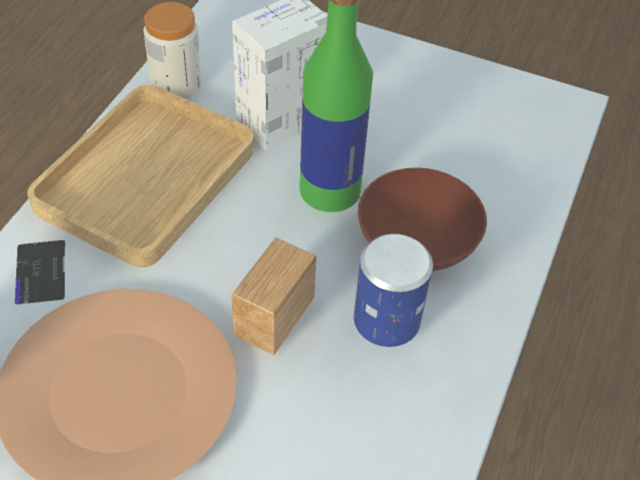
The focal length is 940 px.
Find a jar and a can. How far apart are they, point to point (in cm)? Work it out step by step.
Jar: pixel (173, 48), depth ≈ 117.6 cm
Can: pixel (392, 289), depth ≈ 92.8 cm
Offset across the image ≈ 38.7 cm
Depth offset = 117.6 - 92.8 = 24.8 cm
Straight-line distance = √(offset across the image² + depth offset²) = √(38.7² + 24.8²) = 46.0 cm
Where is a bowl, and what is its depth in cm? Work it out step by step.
Pixel: (425, 212)
Opposite edges: (365, 189), (481, 240)
Span in the image = √((481 - 365)² + (240 - 189)²) = 127 px
Real span ≈ 14.7 cm
Depth = focal length × real span / span in the image = 940 × 14.7 / 127 = 108.8 cm
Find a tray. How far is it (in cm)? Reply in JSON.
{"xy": [142, 174], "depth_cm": 115.5}
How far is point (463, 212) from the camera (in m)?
1.110
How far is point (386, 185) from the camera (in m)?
1.117
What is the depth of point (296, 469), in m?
0.917
